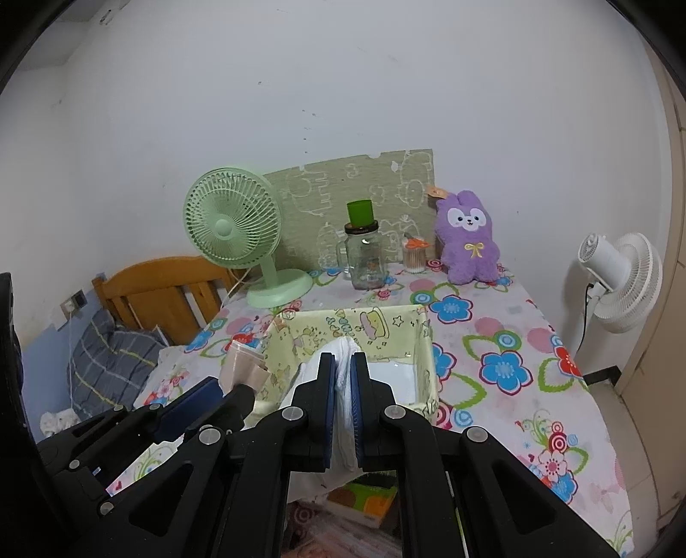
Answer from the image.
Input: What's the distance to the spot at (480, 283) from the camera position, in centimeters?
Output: 50.8 centimeters
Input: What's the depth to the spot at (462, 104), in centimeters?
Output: 45.2 centimeters
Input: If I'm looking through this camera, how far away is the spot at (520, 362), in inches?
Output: 12.0 inches
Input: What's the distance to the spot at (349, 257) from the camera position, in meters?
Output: 0.549 meters
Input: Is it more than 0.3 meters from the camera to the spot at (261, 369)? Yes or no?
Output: no
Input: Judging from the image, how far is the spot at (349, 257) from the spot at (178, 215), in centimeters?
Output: 58.0 centimeters
